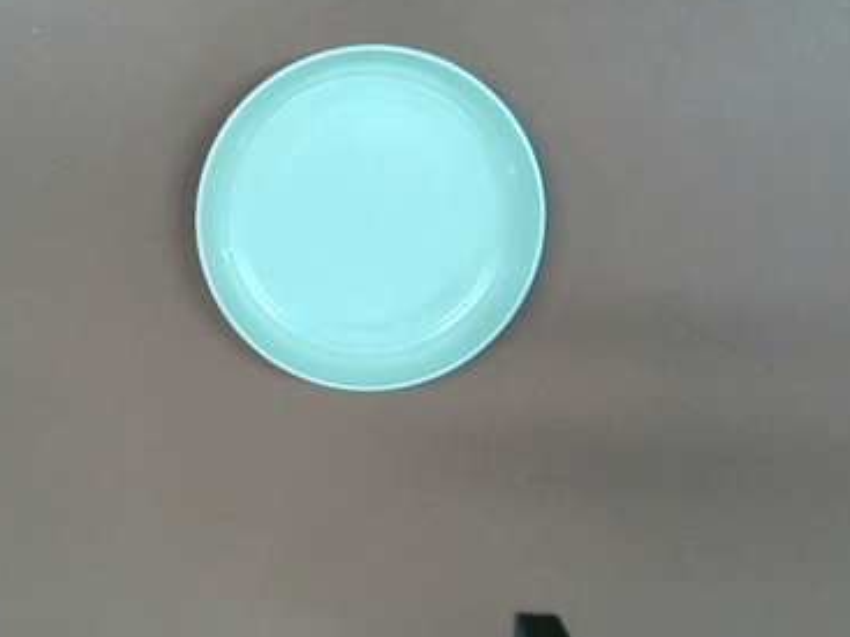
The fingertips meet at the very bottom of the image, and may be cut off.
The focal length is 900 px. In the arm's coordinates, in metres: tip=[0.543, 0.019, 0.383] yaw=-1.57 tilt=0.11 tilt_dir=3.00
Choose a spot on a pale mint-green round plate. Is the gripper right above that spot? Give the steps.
Pale mint-green round plate: at (369, 193)
Spot straight below the gripper: (300, 266)
Gap right in the image ~ 0.041 m
Gap up in the image ~ 0.043 m
Image right, in the arm's axes = (cos(yaw), sin(yaw)) = (cos(-1.57), sin(-1.57)) = (0.001, -1.000)
Image up, in the arm's axes = (-sin(yaw), cos(yaw)) = (1.000, 0.001)
Move = gap right * image right + gap up * image up = 0.041 * (0.001, -1.000) + 0.043 * (1.000, 0.001) = (0.043, -0.041) m
New position = tip + move = (0.543, 0.019) + (0.043, -0.041) = (0.586, -0.022) m
Length of the move = sqrt(0.043**2 + (-0.041)**2) = 0.059 m
Lined up (within 0.02 m)? 0.059 >= 0.02, so no
